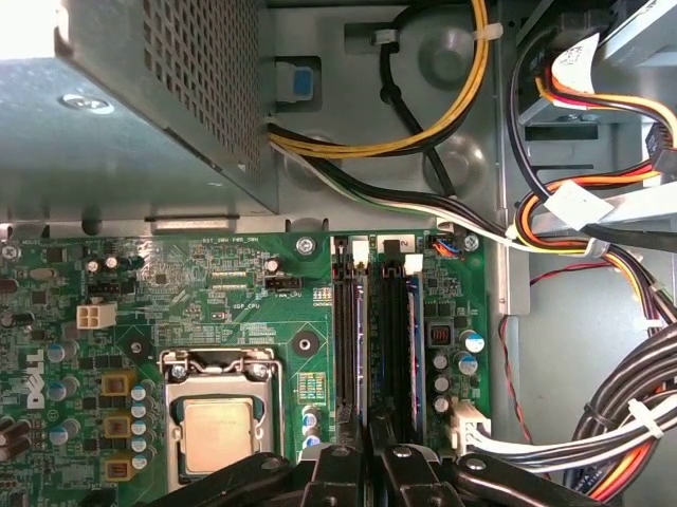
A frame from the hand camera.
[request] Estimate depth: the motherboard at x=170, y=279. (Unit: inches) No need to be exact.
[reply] It's 7 inches away.
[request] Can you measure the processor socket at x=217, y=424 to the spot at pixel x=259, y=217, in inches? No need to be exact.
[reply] approx 4 inches
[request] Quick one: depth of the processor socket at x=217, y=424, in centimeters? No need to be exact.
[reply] Estimated at 18 centimeters.
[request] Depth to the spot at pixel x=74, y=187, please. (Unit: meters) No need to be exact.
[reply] It's 0.12 meters away.
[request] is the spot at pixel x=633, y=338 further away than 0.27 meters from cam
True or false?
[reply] false
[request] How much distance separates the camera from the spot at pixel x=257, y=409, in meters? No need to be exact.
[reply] About 0.18 meters.
